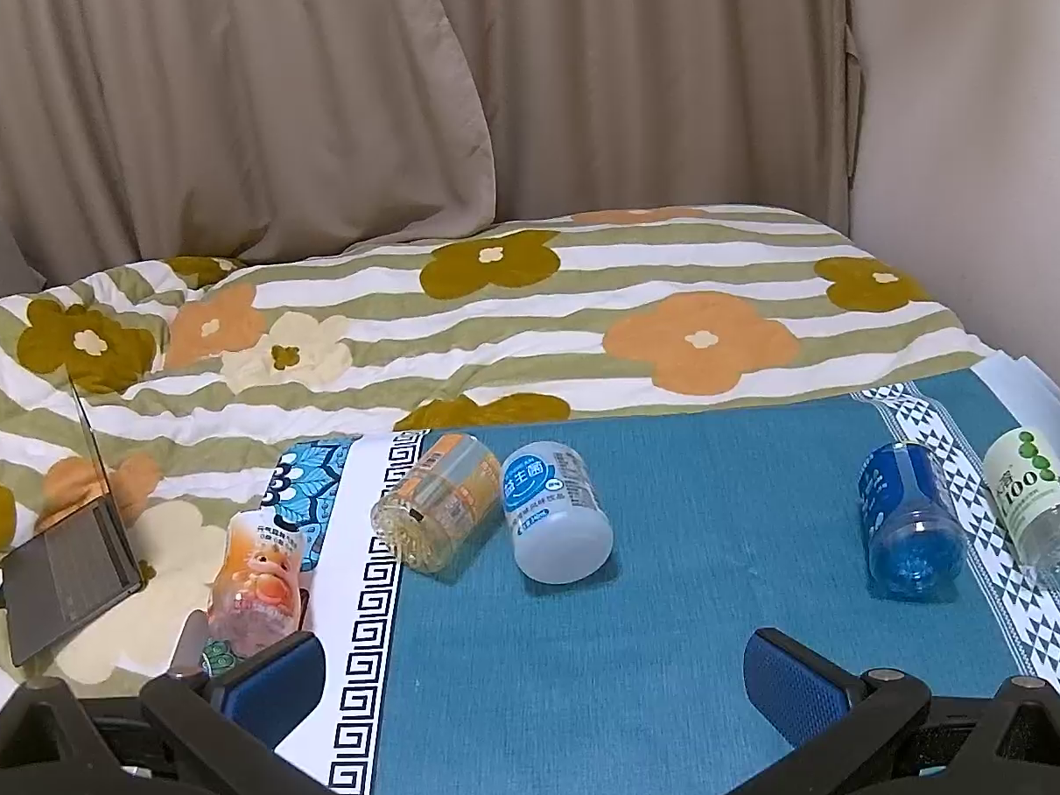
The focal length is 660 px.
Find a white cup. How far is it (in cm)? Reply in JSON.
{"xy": [557, 512], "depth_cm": 37.8}
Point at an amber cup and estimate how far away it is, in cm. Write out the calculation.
Position in the image: (434, 508)
Edges: (394, 551), (492, 453)
Apparent size = sqrt((492 - 394)^2 + (551 - 453)^2) = 139 px
Physical size: about 9.1 cm
Depth = focal length * physical size / apparent size = 660 * 9.1 / 139 = 43.2 cm
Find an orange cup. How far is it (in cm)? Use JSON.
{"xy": [259, 582], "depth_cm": 36.5}
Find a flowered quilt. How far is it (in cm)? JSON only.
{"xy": [548, 320], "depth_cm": 102.8}
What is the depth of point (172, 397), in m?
1.003
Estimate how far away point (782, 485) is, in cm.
45.6
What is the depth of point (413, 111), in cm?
121.9
